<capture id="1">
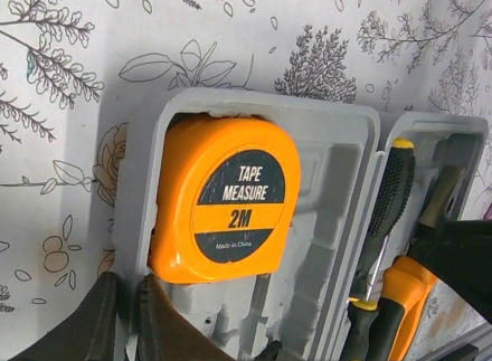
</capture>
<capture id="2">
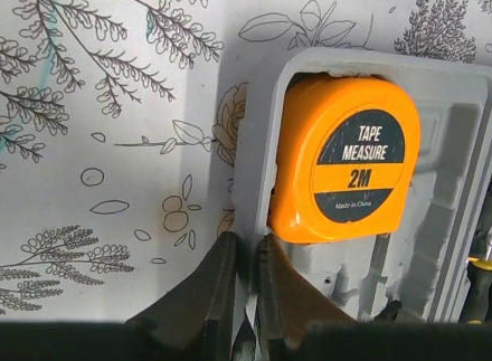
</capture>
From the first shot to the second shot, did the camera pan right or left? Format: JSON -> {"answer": "left"}
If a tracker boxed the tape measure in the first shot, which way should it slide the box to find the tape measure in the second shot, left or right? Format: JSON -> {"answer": "right"}
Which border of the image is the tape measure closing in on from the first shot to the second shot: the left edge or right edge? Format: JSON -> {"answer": "right edge"}
